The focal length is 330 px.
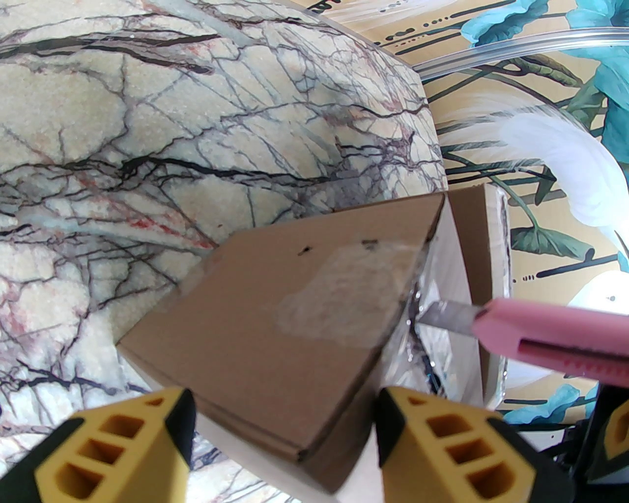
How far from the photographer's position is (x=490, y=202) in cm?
23.3

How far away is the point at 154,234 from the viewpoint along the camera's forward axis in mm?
209

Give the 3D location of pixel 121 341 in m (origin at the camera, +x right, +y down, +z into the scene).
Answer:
(-0.104, 0.063, 0.182)

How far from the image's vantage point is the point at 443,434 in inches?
2.75

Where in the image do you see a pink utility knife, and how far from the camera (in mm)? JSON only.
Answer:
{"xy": [550, 339], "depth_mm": 57}

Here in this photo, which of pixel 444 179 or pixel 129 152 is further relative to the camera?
pixel 444 179

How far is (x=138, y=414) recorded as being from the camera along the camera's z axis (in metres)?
0.07

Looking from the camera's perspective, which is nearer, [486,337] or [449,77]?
[486,337]

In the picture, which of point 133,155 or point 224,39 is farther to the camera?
point 224,39

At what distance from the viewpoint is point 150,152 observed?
210mm

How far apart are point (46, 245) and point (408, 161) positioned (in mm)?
514

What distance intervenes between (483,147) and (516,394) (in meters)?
0.67

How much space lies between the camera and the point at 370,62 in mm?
464

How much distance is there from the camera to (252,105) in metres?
0.28

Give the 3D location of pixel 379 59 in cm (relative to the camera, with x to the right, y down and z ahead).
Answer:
(16.7, -32.2, 49.5)

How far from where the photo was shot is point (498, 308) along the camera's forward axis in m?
0.07

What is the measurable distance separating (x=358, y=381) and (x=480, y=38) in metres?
0.74

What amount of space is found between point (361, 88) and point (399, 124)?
0.12 m
